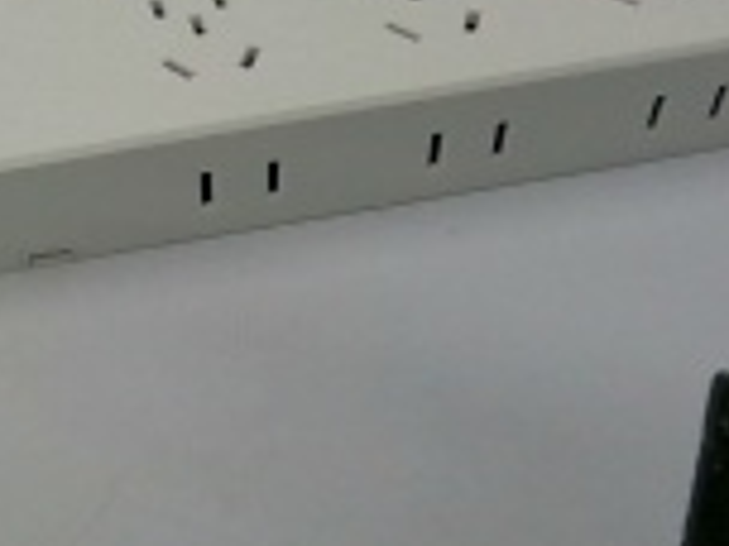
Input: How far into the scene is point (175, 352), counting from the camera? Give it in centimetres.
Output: around 17.9 cm
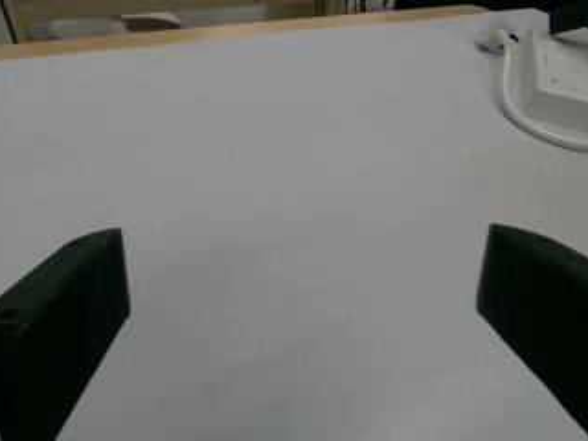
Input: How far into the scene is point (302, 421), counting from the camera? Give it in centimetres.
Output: around 15.3 cm
